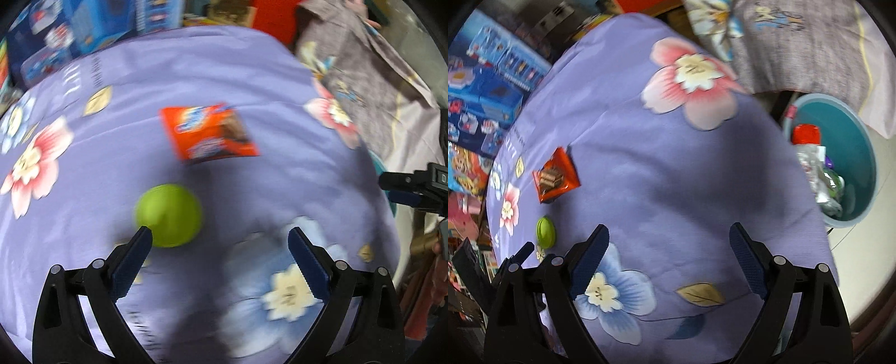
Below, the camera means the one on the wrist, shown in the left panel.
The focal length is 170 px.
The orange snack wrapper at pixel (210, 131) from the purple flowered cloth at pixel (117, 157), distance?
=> about 10.6 centimeters
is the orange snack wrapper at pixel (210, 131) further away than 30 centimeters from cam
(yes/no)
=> no
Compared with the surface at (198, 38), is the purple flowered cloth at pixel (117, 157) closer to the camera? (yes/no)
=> yes
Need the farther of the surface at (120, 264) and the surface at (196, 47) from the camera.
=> the surface at (196, 47)
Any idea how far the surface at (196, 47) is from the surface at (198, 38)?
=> about 3.8 centimeters
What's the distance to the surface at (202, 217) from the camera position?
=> about 15.5 centimeters
